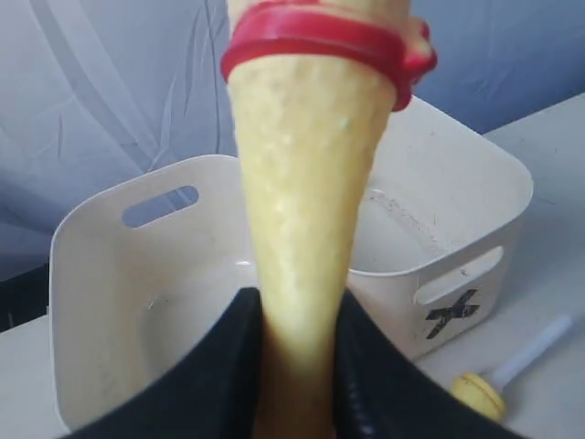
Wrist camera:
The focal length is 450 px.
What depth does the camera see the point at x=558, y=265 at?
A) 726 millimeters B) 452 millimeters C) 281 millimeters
B
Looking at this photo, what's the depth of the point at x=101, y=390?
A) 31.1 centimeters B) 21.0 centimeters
A
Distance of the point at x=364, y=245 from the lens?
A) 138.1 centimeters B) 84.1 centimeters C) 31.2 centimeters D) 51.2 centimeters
D
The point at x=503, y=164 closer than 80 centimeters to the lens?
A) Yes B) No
A
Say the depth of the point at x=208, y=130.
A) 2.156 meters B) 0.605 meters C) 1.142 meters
B
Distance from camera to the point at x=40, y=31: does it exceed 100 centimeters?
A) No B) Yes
A
